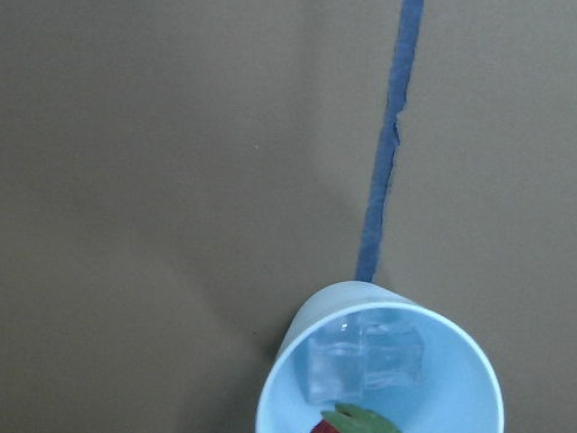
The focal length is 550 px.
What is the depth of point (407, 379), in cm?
23.2
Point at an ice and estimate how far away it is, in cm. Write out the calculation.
Location: (367, 351)
Endpoints: (306, 366), (422, 343)
Apparent size = sqrt((422 - 306)^2 + (366 - 343)^2) = 118 px
Actual size: about 5.2 cm
Distance = focal length * actual size / apparent size = 550 * 5.2 / 118 = 24.2 cm
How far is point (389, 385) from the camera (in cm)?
23.8
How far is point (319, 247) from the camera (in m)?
0.25
